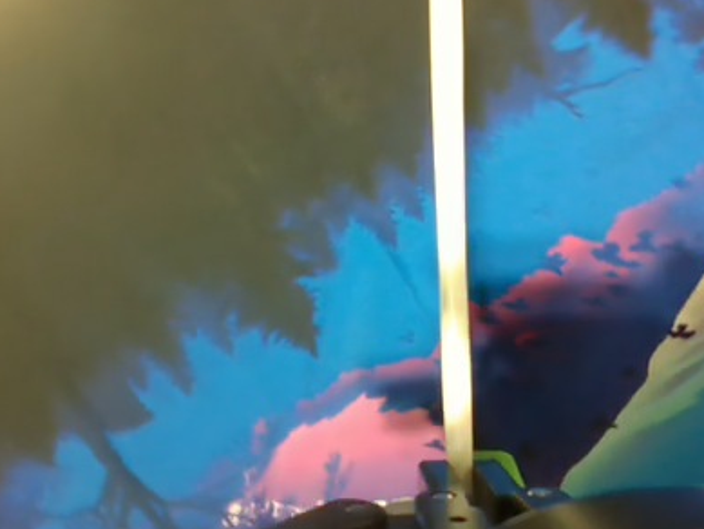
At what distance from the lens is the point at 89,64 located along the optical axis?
1.717 feet

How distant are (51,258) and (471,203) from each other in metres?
0.28

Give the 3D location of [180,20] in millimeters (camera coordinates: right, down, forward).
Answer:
(-109, -154, 521)

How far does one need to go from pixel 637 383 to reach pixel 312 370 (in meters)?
0.21

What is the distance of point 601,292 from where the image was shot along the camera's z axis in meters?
0.54

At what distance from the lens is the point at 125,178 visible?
1.739ft

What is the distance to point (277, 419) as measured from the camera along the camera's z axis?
54.5 cm

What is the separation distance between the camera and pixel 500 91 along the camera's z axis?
1.732 ft

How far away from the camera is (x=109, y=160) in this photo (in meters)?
0.53

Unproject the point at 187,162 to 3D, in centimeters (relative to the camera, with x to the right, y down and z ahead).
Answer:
(-10.7, -6.6, 52.9)

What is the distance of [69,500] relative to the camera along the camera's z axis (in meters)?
0.55

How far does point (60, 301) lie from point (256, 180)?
0.15 metres

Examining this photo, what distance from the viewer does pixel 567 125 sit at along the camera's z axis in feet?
1.74

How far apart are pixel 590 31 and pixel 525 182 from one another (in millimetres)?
100
